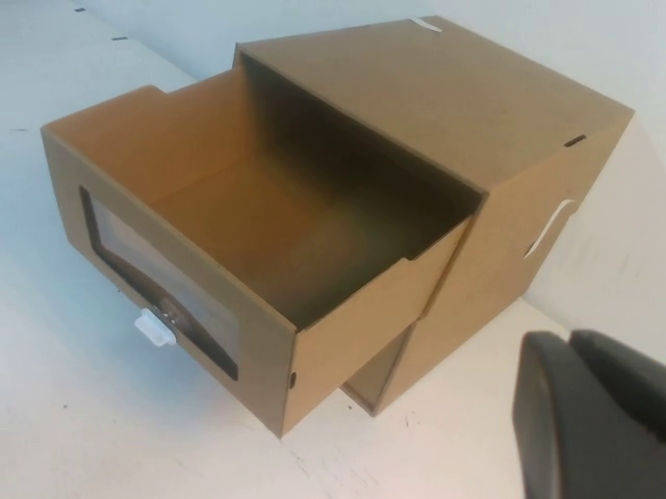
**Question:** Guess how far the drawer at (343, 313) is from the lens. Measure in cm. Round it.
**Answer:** approximately 40 centimeters

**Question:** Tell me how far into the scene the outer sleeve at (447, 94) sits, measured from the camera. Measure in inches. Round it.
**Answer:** approximately 24 inches

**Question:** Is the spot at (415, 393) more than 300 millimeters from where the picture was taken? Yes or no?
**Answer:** yes

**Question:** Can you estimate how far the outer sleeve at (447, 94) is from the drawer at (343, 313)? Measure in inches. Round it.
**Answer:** approximately 12 inches

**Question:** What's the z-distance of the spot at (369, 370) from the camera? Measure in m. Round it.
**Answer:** approximately 0.61 meters

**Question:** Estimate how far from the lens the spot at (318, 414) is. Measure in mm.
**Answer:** approximately 623 millimeters

